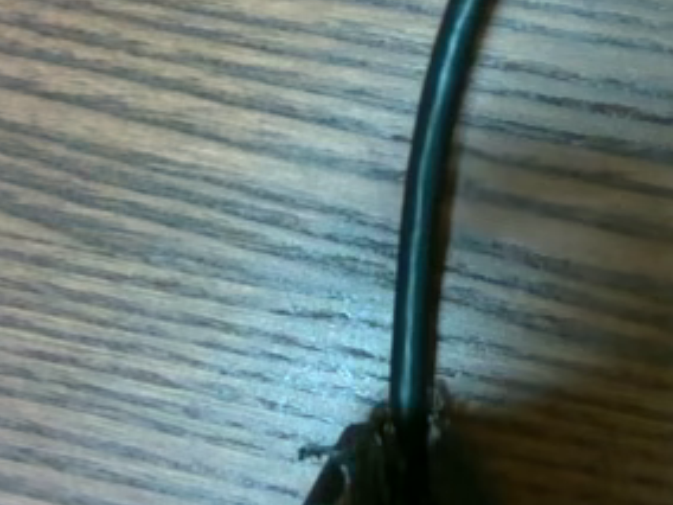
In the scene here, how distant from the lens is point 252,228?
0.11 m

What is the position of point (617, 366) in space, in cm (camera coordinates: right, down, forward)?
(3.6, 1.4, 9.6)

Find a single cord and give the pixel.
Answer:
(420, 190)

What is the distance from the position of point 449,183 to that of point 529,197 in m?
0.01

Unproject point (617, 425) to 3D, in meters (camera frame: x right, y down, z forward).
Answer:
(0.036, 0.022, 0.096)

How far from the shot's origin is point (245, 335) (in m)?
0.11

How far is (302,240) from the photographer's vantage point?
4.15 inches

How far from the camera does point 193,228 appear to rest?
0.359ft

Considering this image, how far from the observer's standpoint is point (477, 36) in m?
0.10

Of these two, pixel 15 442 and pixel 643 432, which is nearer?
pixel 643 432

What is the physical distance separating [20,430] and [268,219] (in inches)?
1.83

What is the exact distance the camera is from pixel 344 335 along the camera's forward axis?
0.341ft

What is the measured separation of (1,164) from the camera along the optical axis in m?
0.12

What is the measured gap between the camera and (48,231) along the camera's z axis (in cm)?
11.5

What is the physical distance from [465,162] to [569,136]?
0.046 ft

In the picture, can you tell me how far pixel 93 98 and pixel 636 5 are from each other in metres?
0.08
